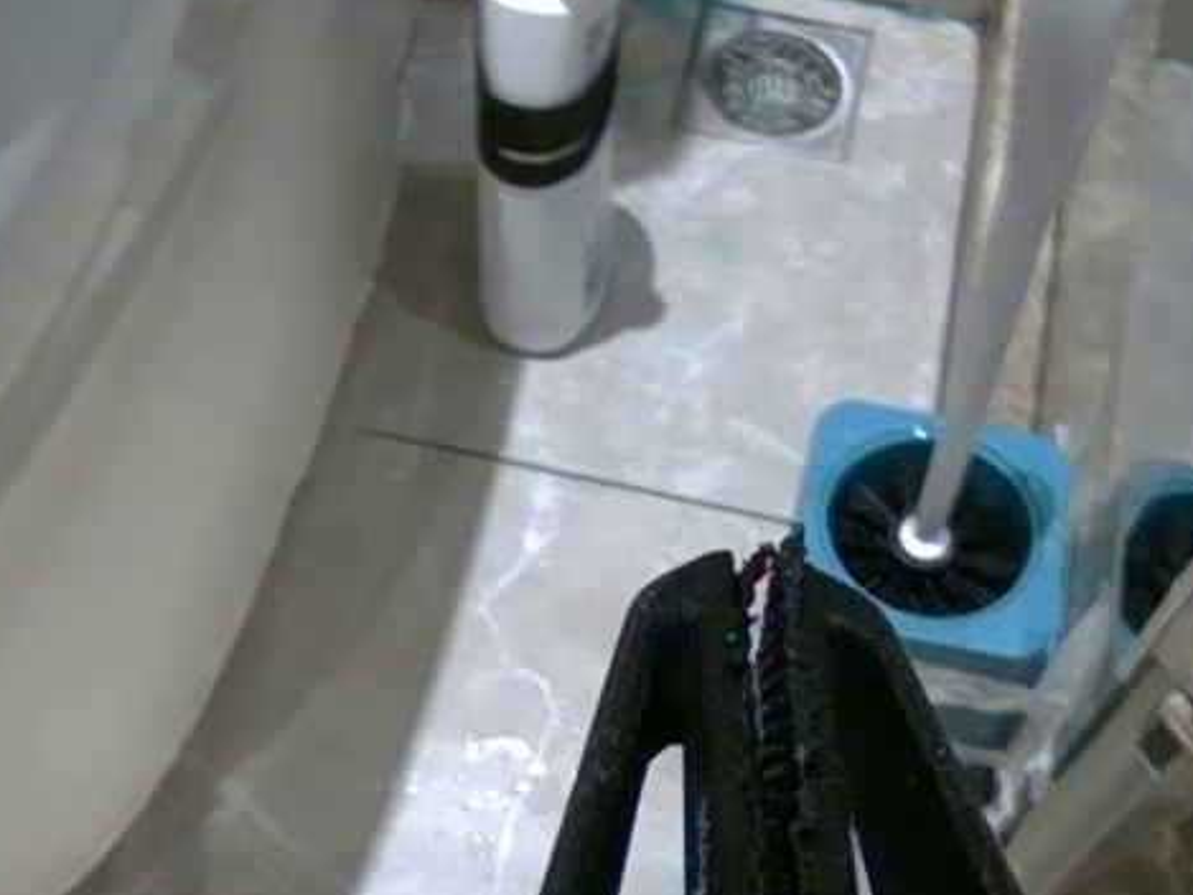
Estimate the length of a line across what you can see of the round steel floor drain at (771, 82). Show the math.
Actual size ≈ 7.3 cm
Endpoints: (709, 67), (839, 100)
Apparent size = sqrt((839 - 709)^2 + (100 - 67)^2) = 134 px
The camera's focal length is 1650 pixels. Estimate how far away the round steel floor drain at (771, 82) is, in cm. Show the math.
Distance = focal length * actual size / apparent size = 1650 * 7.3 / 134 = 89.9 cm
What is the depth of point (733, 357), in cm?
81.7
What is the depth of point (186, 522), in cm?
66.4
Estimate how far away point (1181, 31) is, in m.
0.85
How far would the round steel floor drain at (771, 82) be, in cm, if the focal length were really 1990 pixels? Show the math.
Distance = focal length * actual size / apparent size = 1990 * 7.3 / 134 = 108.4 cm
